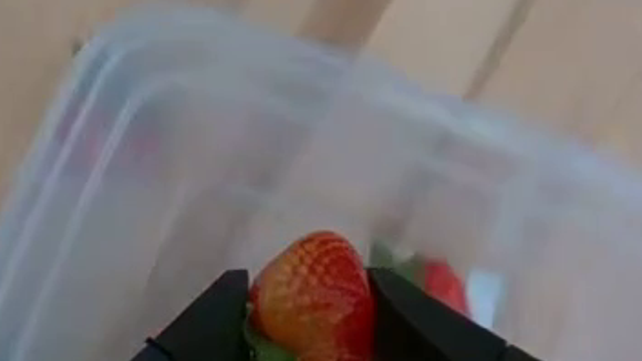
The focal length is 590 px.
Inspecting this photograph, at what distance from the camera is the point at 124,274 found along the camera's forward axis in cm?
19.9

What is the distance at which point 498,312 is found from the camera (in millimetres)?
219

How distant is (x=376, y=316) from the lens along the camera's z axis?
0.096 meters

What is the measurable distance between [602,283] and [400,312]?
168 millimetres

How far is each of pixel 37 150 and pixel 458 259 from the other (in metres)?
0.156

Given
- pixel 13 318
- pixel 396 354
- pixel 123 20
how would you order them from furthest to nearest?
pixel 123 20 > pixel 13 318 > pixel 396 354

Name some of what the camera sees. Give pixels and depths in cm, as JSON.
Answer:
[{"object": "small orange-red strawberry", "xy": [314, 305], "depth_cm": 9.1}]

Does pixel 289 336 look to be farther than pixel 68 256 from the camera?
No

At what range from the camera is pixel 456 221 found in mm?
221

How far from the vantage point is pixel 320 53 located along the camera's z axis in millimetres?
223

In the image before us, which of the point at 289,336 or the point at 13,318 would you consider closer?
the point at 289,336

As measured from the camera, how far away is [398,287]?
0.097 m

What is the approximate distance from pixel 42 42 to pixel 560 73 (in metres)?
0.195

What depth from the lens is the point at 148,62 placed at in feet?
0.696

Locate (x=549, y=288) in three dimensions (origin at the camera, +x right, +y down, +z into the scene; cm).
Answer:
(8.1, 3.9, 22.3)

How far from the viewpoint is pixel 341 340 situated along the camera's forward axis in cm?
9.2

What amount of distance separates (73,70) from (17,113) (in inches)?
1.01

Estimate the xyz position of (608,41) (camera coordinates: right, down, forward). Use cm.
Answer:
(10.9, -5.4, 24.3)
